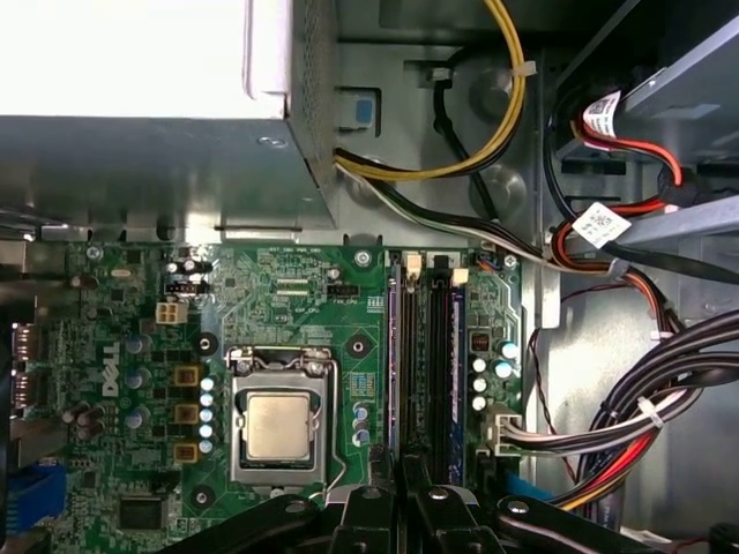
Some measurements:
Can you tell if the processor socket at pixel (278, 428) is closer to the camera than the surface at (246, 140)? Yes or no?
No
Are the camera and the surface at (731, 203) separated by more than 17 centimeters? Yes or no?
No
